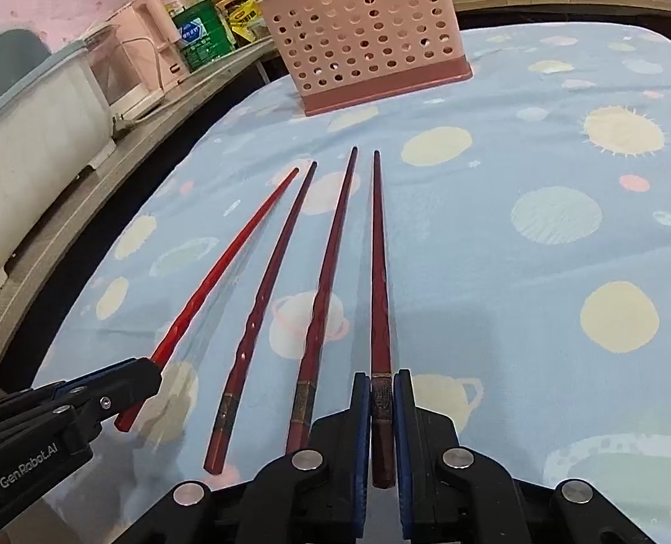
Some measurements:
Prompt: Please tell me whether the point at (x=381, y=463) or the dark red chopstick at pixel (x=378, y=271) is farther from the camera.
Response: dark red chopstick at pixel (x=378, y=271)

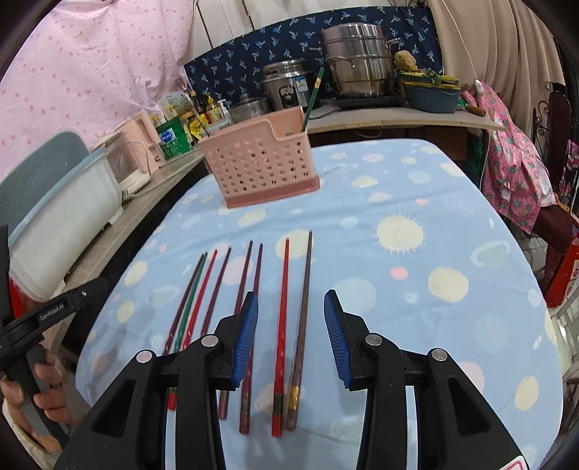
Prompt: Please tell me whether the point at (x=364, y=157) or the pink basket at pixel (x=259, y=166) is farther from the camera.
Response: point at (x=364, y=157)

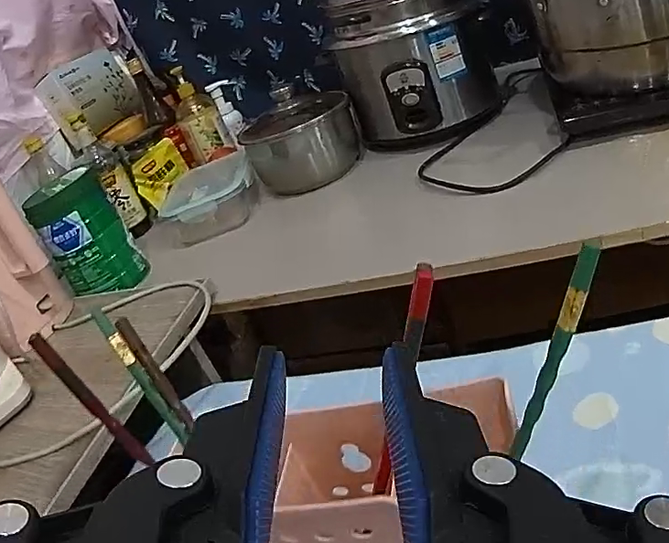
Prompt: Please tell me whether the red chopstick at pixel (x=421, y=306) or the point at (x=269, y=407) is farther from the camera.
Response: red chopstick at pixel (x=421, y=306)

